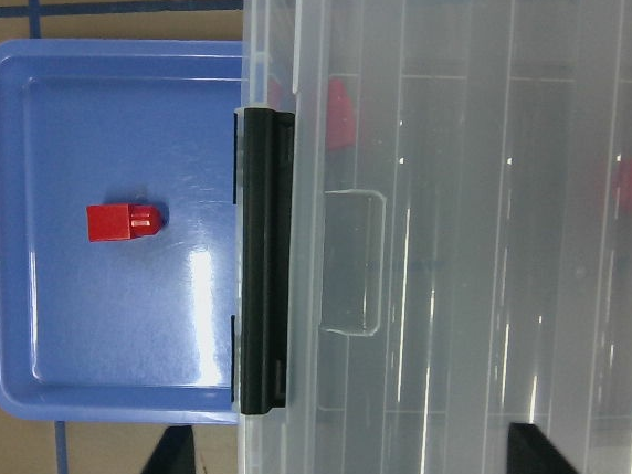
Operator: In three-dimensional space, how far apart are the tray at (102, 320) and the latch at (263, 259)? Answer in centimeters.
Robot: 25.5 centimeters
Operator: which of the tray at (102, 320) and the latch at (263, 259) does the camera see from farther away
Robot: the tray
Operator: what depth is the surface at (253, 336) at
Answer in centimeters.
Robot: 30.0 centimeters
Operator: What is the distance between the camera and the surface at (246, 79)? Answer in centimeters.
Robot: 29.8 centimeters
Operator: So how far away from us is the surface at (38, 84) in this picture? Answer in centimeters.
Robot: 46.2 centimeters
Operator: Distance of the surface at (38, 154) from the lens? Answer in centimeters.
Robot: 46.8 centimeters
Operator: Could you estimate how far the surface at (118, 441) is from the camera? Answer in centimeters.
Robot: 48.7 centimeters
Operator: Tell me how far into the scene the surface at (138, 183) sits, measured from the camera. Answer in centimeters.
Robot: 46.9 centimeters
